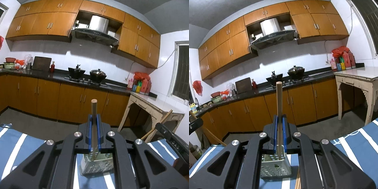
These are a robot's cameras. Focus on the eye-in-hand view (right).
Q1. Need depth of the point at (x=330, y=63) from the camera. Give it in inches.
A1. Around 68.4 in.

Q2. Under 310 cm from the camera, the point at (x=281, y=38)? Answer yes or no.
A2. Yes

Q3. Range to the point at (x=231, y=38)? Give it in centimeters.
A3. 137.2 cm from the camera.

